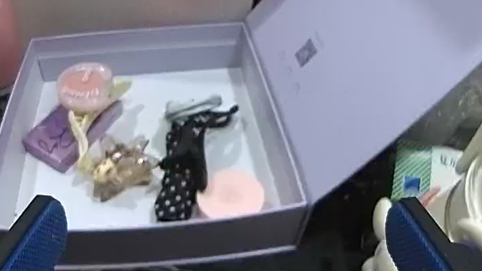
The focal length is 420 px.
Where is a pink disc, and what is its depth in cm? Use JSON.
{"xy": [233, 191], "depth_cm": 30.2}
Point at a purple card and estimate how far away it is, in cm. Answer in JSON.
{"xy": [59, 137], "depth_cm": 34.2}
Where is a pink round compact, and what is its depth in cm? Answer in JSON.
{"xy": [85, 84], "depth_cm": 34.8}
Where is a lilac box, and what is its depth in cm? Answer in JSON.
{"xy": [126, 242], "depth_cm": 24.9}
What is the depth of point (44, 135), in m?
0.342
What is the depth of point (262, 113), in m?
0.365
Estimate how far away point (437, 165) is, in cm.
24.6
